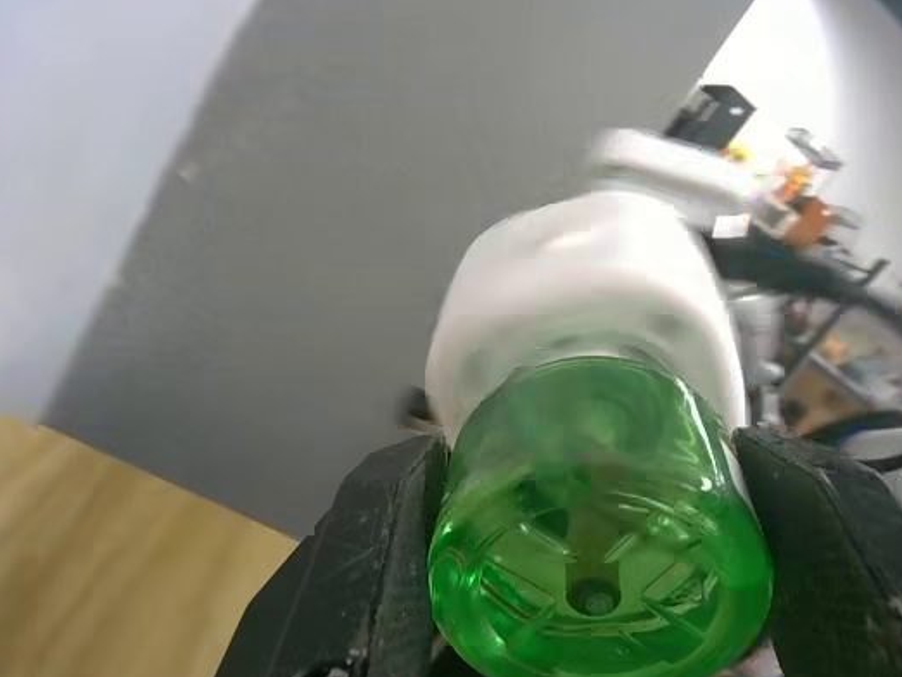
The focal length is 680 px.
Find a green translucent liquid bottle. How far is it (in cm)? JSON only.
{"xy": [598, 560], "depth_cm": 8.2}
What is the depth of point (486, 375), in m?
0.104
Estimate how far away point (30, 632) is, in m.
0.369
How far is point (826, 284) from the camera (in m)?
0.159
